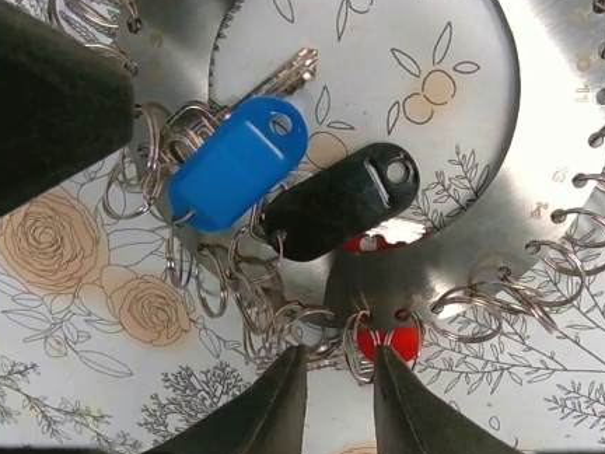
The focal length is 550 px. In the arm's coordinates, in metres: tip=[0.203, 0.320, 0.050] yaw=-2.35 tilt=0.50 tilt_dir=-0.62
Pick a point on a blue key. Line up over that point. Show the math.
Blue key: at (261, 143)
Where the gripper would land: (348, 314)
Gap right in the image ~ -0.024 m
Gap up in the image ~ 0.054 m
Image right, in the arm's axes = (cos(yaw), sin(yaw)) = (cos(-2.35), sin(-2.35)) = (-0.703, -0.711)
Image up, in the arm's axes = (-sin(yaw), cos(yaw)) = (0.711, -0.703)
Move = gap right * image right + gap up * image up = -0.024 * (-0.703, -0.711) + 0.054 * (0.711, -0.703) = (0.055, -0.021) m
Target = tip + move = (0.203, 0.320) + (0.055, -0.021) = (0.258, 0.299) m
Distance to move = sqrt(0.055**2 + (-0.021)**2) = 0.059 m
Lined up to begin with (within 0.02 m)? 0.059 >= 0.02, so no
